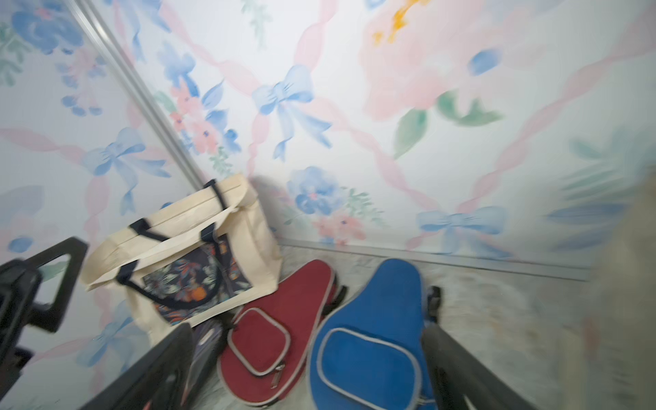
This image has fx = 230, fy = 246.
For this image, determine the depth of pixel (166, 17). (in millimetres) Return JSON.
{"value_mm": 431}
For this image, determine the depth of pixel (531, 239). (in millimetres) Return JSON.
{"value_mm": 367}
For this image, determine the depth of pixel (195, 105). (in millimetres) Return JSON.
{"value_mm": 533}
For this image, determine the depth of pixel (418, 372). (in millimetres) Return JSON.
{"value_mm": 319}
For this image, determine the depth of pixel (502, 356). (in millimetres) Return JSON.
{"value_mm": 332}
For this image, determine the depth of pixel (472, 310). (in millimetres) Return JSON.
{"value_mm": 392}
